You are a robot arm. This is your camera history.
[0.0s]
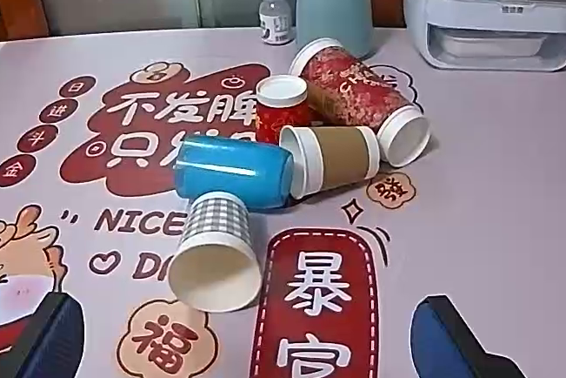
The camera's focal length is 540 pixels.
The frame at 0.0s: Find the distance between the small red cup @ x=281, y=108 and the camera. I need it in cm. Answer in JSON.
{"result_cm": 54}
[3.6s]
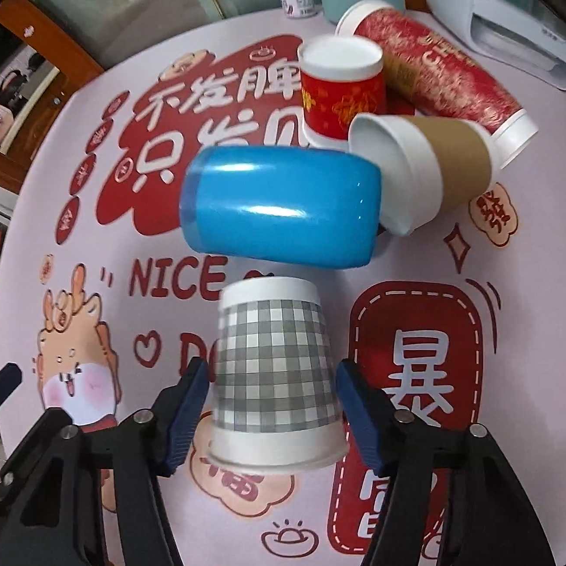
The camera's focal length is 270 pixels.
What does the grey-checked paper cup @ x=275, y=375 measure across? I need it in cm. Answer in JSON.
{"result_cm": 5}
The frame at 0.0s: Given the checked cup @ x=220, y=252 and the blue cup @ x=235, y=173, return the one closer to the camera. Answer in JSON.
{"result": "checked cup"}
